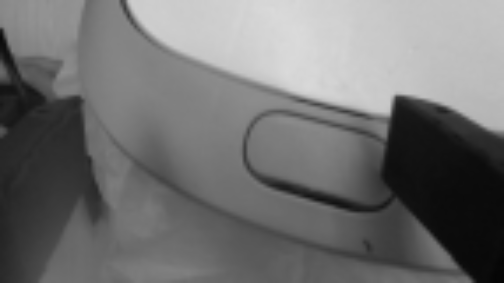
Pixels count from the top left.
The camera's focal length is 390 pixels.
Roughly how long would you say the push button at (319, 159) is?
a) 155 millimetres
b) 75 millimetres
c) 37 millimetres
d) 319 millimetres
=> c)
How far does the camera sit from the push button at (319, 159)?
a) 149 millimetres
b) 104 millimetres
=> b)
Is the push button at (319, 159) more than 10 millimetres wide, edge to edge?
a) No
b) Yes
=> b)
